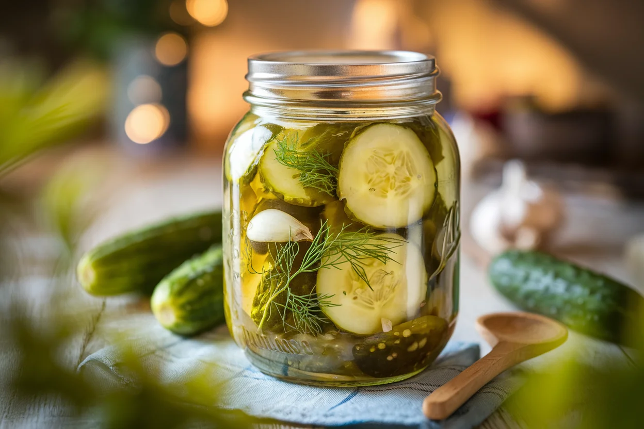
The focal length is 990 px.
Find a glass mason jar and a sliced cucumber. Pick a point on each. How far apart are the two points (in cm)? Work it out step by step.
Glass mason jar: pixel (342, 218), depth ≈ 35.6 cm
Sliced cucumber: pixel (383, 294), depth ≈ 36.2 cm
Difference in the image plane ≈ 3.1 cm
Depth difference = 36.2 - 35.6 = 0.6 cm
Total distance = sqrt(difference in the image plane^2 + depth difference^2) = sqrt(3.1^2 + 0.6^2) = 3.2 cm
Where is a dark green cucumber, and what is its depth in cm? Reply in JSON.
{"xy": [147, 254], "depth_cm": 48.1}
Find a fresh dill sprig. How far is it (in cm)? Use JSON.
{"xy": [315, 261], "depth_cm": 35.8}
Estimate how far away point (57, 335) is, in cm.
22.0
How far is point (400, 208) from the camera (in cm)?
36.0
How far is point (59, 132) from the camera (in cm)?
23.0
